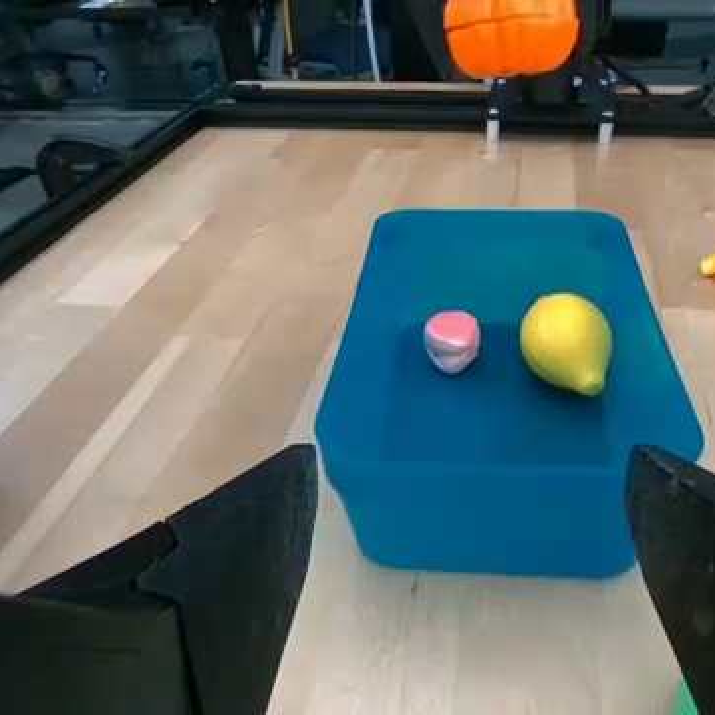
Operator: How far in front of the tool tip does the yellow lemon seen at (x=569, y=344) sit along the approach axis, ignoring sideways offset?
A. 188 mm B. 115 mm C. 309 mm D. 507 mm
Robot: A
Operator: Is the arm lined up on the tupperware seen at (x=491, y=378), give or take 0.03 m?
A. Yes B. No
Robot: B
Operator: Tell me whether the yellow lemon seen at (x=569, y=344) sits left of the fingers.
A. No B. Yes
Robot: A
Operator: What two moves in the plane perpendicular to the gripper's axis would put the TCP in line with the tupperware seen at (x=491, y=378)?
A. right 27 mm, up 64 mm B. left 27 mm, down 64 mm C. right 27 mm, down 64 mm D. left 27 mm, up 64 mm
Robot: C
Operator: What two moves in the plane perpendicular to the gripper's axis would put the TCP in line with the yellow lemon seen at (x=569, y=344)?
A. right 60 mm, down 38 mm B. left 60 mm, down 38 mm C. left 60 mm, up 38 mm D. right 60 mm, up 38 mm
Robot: A
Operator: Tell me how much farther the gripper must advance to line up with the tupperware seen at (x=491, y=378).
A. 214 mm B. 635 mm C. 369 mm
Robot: A
